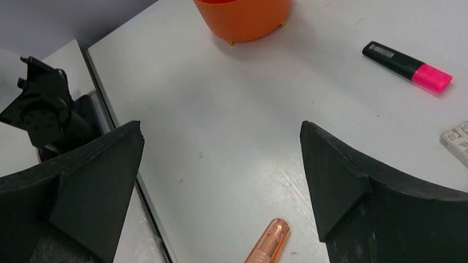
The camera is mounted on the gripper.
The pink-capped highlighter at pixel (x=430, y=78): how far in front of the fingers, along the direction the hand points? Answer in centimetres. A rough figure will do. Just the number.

15

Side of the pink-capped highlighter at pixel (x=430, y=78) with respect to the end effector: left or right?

right

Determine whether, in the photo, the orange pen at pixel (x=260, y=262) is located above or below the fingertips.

below

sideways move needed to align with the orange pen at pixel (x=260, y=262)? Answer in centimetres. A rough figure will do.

3 to the right

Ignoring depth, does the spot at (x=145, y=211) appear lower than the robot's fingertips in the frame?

yes

